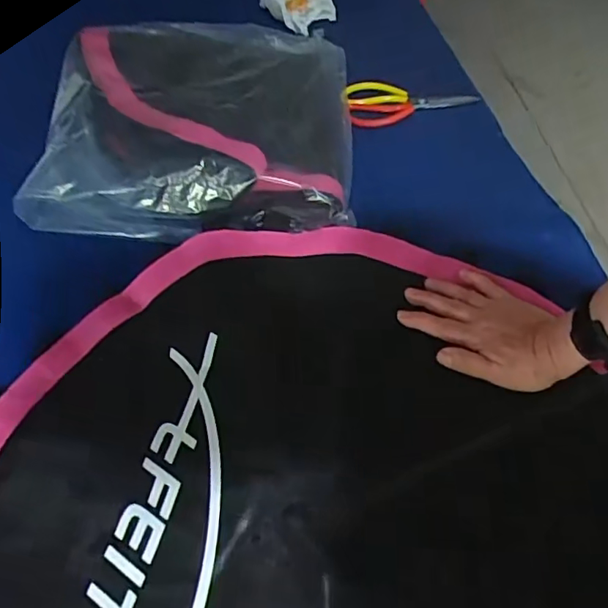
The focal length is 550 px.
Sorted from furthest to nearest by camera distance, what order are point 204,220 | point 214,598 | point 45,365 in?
point 204,220, point 45,365, point 214,598

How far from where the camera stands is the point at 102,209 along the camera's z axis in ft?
2.09

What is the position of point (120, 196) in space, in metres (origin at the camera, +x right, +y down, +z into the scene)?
(-0.210, -0.123, 0.631)

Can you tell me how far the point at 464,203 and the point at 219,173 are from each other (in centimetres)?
40.1

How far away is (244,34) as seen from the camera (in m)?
0.82

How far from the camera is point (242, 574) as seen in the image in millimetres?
476

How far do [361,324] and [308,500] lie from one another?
0.20m

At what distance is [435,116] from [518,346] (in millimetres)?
438

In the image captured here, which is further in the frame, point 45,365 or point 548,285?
point 548,285

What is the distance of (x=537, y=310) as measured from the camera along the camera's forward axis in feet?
1.89

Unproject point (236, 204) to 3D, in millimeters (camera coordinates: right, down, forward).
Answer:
(-81, -119, 662)

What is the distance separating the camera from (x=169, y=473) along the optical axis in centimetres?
52.0

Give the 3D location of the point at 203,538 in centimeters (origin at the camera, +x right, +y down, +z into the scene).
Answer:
(-9.0, 20.9, 49.3)

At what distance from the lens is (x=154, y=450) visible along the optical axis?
0.53 meters

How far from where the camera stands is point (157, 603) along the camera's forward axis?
0.46 m

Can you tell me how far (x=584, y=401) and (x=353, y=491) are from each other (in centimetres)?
24.9

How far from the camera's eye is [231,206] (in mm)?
650

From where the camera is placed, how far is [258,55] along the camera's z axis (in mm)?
751

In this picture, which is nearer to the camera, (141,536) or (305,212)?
(141,536)

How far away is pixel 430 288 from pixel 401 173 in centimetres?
27.9

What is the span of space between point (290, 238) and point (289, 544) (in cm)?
34.8

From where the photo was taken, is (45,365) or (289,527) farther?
(45,365)

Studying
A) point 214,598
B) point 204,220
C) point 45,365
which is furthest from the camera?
point 204,220
